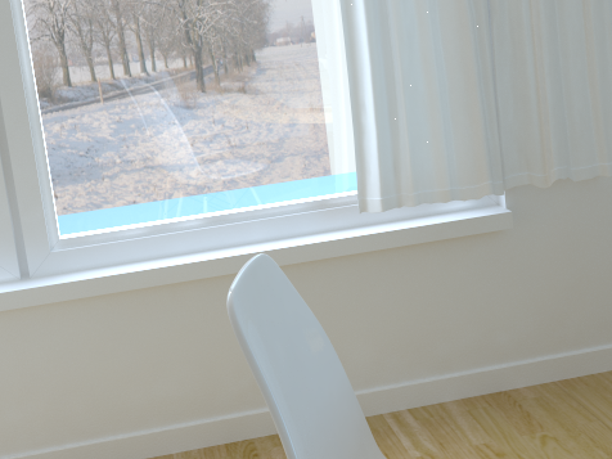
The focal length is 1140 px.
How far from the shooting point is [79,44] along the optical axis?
3.06 meters

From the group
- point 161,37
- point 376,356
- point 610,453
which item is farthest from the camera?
point 376,356

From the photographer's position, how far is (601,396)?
325cm

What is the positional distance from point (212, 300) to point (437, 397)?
0.73 meters

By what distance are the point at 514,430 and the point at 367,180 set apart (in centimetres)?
79

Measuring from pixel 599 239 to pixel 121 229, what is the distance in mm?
1392

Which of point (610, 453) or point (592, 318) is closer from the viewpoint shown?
point (610, 453)

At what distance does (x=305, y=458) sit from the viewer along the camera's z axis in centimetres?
153

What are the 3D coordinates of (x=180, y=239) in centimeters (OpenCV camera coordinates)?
(-35, 3, 318)

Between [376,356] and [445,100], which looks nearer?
[445,100]

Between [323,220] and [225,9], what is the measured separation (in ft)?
2.14

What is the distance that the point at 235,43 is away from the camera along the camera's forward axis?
3136mm

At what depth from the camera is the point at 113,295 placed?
10.2 ft

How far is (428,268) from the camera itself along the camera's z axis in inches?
129

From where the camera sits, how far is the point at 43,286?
3031 mm

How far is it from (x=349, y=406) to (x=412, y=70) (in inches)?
58.7

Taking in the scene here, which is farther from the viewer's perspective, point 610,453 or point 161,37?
point 161,37

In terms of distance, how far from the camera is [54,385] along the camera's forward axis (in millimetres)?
3141

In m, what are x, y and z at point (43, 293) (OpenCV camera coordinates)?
(-0.69, 0.17, 3.03)

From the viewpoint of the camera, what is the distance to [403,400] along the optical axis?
3.33 m

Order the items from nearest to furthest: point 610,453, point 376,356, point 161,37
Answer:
point 610,453 → point 161,37 → point 376,356

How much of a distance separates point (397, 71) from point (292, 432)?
1707mm

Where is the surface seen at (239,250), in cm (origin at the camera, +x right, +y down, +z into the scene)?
(-18, 6, 317)
